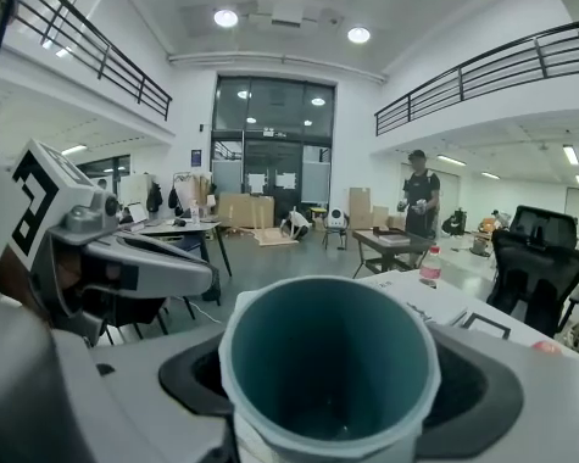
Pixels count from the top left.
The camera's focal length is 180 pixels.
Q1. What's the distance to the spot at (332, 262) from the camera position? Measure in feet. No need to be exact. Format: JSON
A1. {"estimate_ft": 9}

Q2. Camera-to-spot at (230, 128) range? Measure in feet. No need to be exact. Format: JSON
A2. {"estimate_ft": 17}

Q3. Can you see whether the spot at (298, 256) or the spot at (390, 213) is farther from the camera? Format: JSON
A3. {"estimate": "spot at (390, 213)"}

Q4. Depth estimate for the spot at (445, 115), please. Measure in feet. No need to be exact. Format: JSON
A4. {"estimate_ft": 7}

